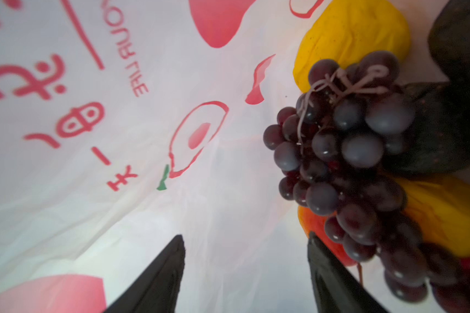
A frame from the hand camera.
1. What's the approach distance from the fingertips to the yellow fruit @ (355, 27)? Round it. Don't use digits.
seven centimetres
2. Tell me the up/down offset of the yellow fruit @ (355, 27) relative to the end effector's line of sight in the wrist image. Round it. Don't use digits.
up: ten centimetres
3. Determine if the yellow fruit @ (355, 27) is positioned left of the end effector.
no
